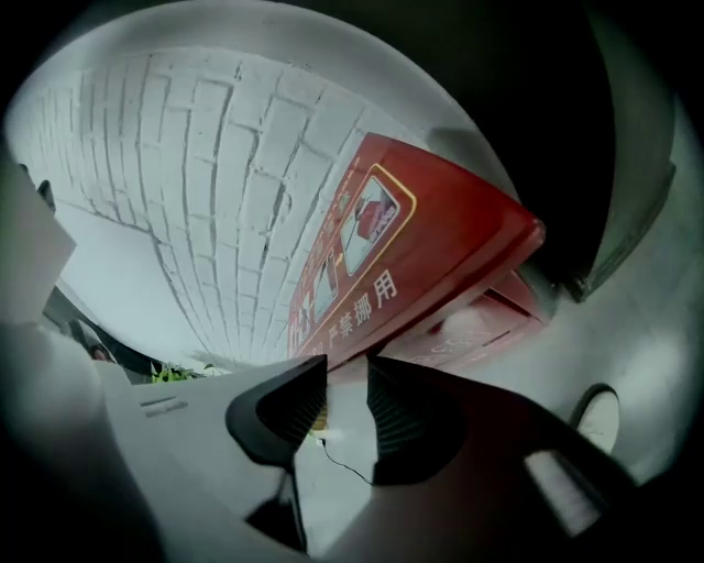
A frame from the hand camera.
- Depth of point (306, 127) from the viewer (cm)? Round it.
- 18 centimeters
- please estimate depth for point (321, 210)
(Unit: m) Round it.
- 0.27 meters
